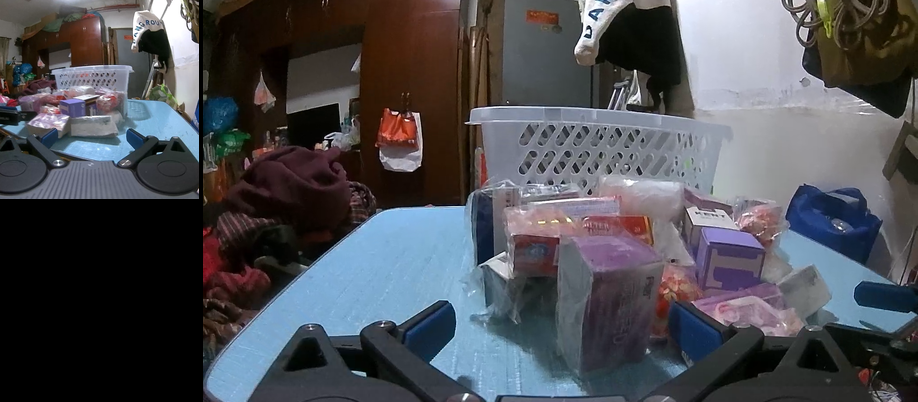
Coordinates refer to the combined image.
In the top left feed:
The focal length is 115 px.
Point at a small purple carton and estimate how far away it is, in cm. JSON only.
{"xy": [73, 107], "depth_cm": 20.2}
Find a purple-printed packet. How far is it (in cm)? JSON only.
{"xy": [49, 122], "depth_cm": 17.4}
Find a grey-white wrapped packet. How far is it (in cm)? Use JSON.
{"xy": [94, 125], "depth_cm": 18.5}
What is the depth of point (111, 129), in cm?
17.7
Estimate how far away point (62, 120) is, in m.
0.182
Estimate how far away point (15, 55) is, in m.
3.088
